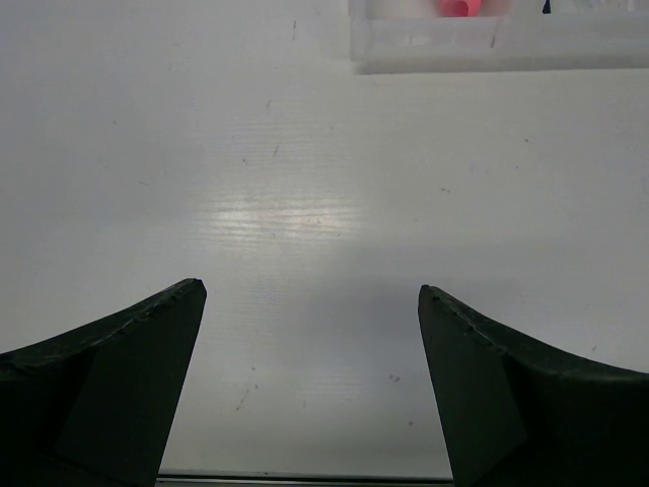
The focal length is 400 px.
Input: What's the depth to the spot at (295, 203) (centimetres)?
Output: ~32.9 cm
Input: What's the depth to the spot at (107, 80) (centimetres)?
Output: ~33.4 cm
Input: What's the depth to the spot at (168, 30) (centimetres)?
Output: ~33.2 cm
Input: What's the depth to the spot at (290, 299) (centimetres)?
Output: ~32.9 cm
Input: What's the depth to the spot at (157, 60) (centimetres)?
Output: ~33.2 cm
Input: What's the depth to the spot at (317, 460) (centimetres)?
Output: ~33.0 cm
